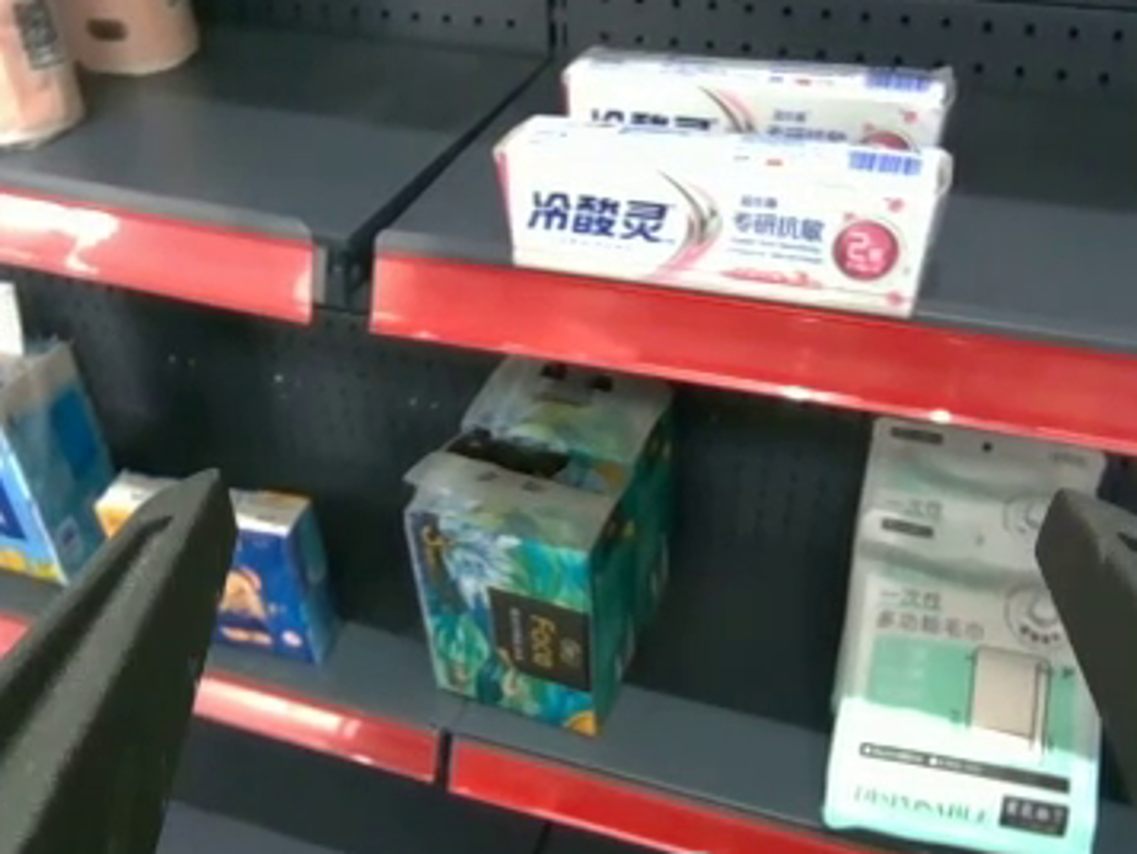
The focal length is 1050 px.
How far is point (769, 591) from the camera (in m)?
0.882
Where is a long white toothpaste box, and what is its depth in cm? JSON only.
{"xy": [740, 215], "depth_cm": 45.4}
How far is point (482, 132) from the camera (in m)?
0.626
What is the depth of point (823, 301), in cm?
46.6
